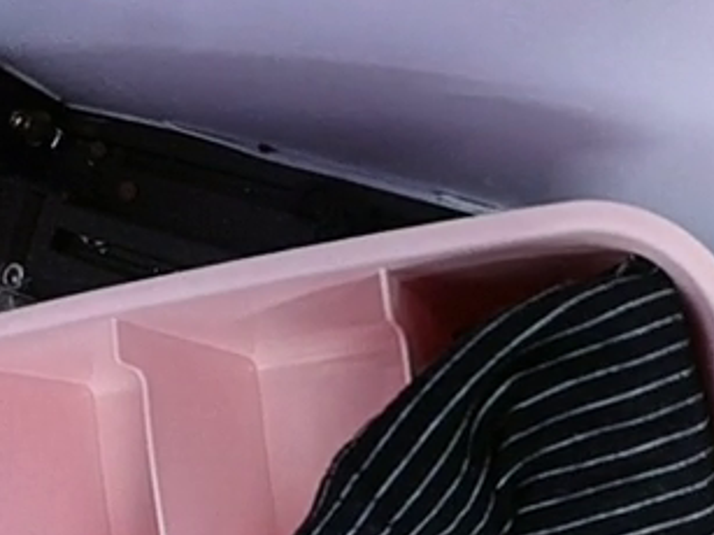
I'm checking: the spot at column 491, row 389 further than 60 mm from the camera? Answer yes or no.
Yes
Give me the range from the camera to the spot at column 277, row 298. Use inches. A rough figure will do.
7 in
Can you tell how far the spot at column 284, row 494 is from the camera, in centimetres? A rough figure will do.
22 cm
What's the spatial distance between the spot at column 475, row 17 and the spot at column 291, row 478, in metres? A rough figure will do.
0.14 m
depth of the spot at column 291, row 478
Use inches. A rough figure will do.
9 in
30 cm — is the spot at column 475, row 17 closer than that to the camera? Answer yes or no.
Yes
